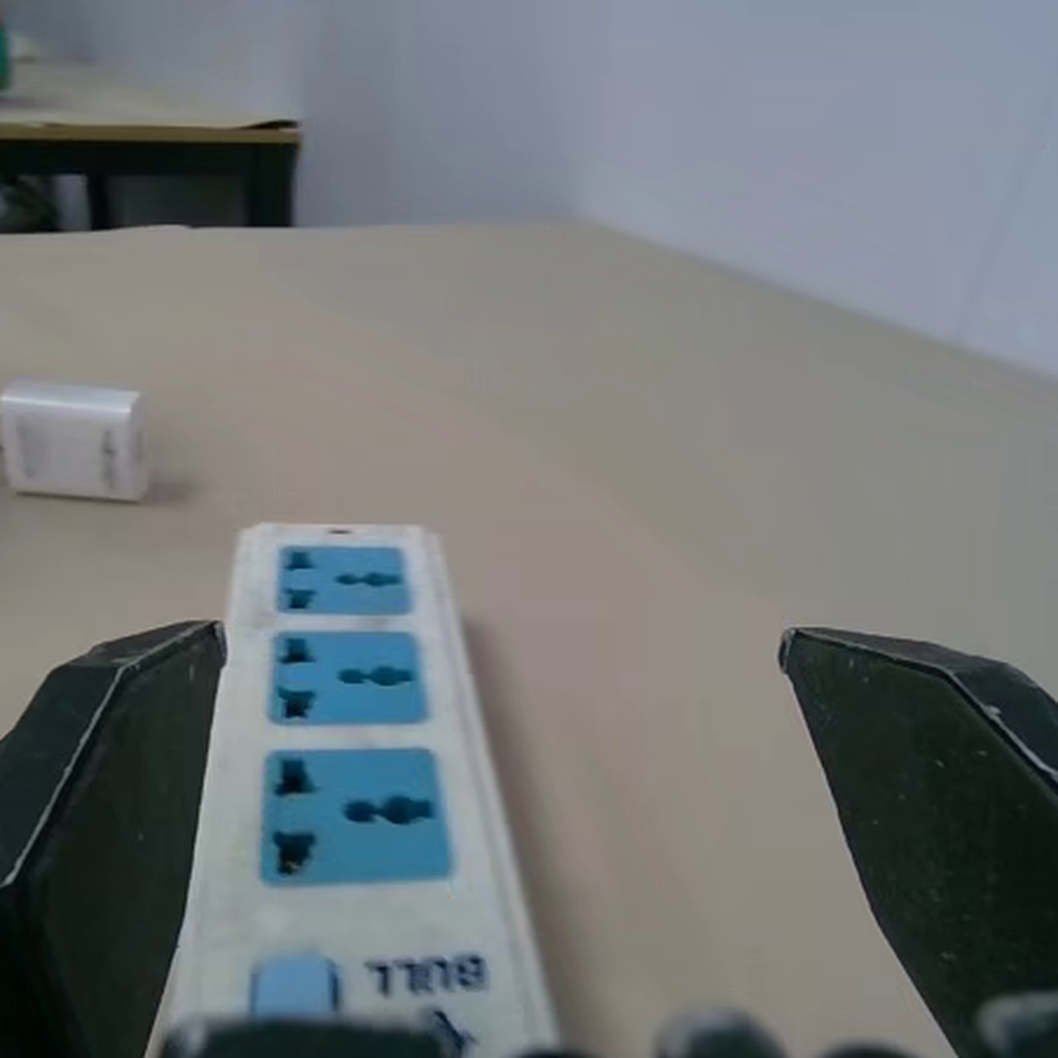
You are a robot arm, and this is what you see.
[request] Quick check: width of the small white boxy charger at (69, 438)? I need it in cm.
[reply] Somewhere near 5.0 cm.
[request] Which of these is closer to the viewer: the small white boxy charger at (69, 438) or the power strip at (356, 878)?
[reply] The power strip is closer.
